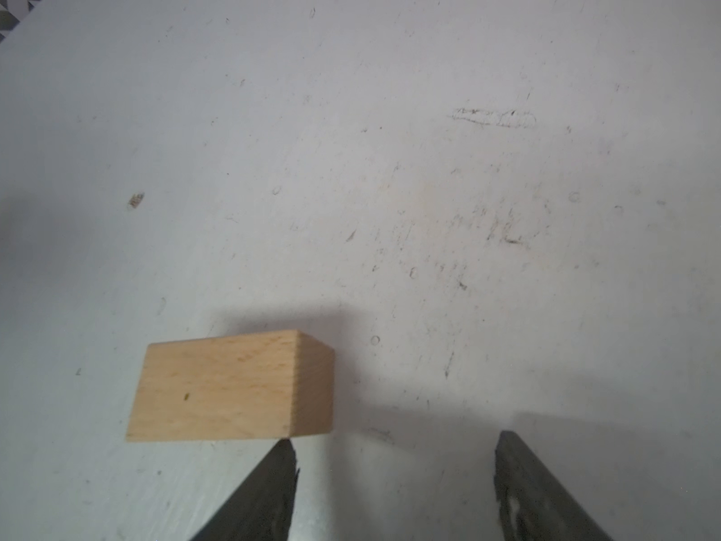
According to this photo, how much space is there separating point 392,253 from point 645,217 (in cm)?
9.6

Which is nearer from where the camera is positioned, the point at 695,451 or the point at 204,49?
the point at 695,451

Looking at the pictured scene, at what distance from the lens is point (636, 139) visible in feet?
0.385

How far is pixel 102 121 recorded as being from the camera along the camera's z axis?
0.248m

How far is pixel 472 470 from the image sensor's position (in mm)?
91

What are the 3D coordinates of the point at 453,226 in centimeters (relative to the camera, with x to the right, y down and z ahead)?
(4.1, -1.7, 12.6)

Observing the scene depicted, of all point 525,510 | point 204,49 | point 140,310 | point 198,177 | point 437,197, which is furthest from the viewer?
point 204,49

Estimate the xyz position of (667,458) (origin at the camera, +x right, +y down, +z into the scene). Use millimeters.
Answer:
(89, 51, 77)

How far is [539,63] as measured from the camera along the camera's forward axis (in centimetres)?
14.8

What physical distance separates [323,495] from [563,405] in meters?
0.086

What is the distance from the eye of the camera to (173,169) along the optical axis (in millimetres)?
199

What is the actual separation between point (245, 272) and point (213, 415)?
6.9 centimetres

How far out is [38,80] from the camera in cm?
31.7

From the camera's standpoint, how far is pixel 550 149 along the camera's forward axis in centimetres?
12.7

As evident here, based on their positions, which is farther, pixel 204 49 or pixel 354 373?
pixel 204 49

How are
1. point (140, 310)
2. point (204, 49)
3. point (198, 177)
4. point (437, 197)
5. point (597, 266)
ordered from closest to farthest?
point (597, 266), point (437, 197), point (140, 310), point (198, 177), point (204, 49)

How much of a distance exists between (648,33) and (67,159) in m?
0.361

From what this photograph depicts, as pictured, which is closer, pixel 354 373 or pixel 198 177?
pixel 354 373

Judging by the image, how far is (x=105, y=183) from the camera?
21.5cm

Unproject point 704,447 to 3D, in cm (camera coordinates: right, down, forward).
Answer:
(9.9, 4.8, 7.5)

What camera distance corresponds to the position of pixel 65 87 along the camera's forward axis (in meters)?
0.292

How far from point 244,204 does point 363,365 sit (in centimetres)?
10.5

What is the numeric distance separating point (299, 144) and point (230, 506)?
0.513 feet
